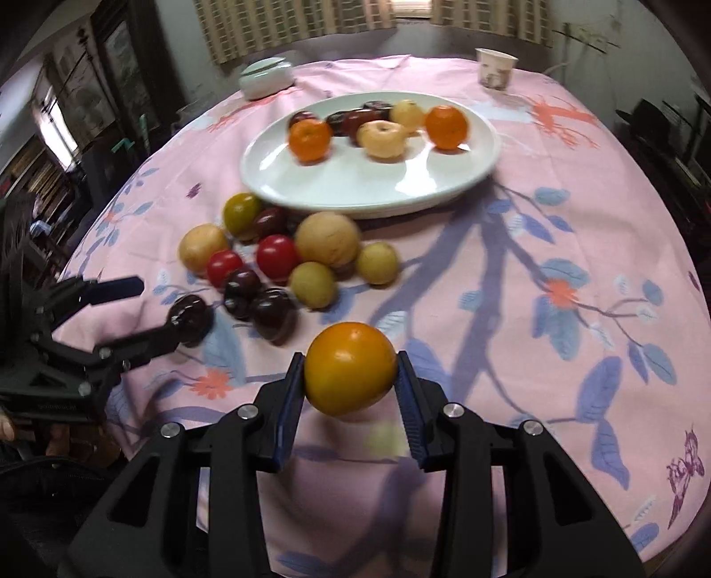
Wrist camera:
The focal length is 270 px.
Find the distance between point (312, 473) and the camera. 4.0 in
What's the depth of the orange fruit seen at (350, 375) in this frame? 3.8 in
distance from camera to point (316, 136)? 9.2 in
